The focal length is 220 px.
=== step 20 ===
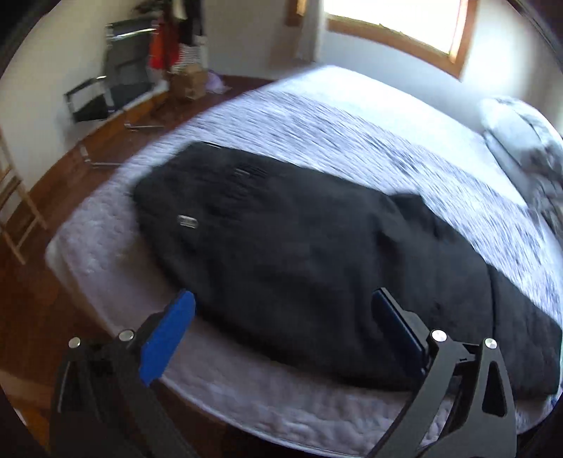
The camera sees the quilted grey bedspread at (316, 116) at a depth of 21.1 inches.
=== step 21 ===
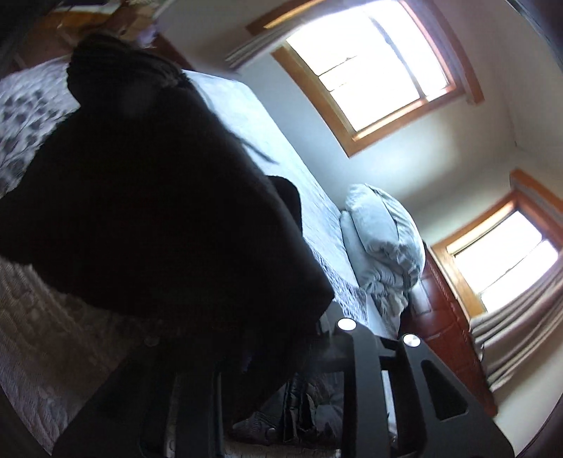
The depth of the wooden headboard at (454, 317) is 45.9 inches.
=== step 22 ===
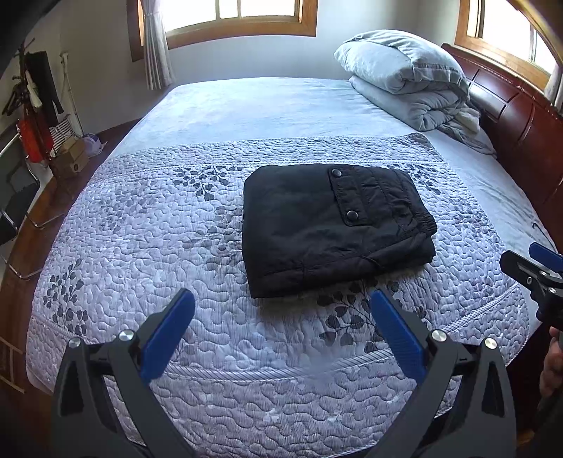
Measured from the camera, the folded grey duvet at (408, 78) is 26.8 inches away.
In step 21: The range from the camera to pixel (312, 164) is 83.9 inches.
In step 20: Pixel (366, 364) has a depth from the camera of 6.3 inches.
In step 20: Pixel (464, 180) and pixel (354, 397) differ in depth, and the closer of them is pixel (354, 397).
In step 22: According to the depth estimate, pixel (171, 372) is 9.3 inches from the camera.
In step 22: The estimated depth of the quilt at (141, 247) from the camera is 14.5 inches.
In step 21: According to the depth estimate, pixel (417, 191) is 87.3 inches from the camera.
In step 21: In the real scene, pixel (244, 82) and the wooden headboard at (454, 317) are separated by 106.7 inches, point to point.
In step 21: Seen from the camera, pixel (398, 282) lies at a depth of 51.2 inches.
